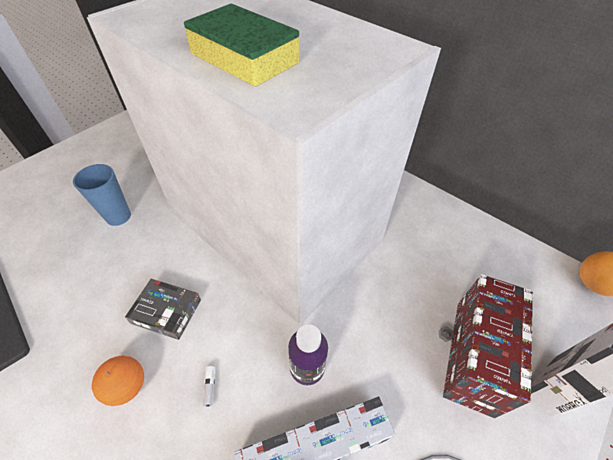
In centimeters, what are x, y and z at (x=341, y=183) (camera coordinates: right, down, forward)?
(3.7, -5.0, 38.1)

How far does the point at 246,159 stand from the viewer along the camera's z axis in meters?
0.357

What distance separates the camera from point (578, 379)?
415 mm

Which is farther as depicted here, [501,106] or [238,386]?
[501,106]

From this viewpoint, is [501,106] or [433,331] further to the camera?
[501,106]

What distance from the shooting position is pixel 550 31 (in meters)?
0.630

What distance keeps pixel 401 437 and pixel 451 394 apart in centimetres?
8.7

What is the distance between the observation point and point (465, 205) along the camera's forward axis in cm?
72.0

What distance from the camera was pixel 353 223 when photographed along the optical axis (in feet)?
1.586

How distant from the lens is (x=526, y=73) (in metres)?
0.694

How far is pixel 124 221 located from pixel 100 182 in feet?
0.269

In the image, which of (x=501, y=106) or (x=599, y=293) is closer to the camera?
(x=599, y=293)

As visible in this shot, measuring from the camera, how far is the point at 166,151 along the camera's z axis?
1.667 ft

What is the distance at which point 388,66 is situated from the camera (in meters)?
0.359

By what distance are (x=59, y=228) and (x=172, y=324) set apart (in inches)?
13.21

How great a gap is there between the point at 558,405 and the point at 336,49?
0.520 meters

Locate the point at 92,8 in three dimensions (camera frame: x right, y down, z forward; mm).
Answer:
(-987, -1018, 1632)
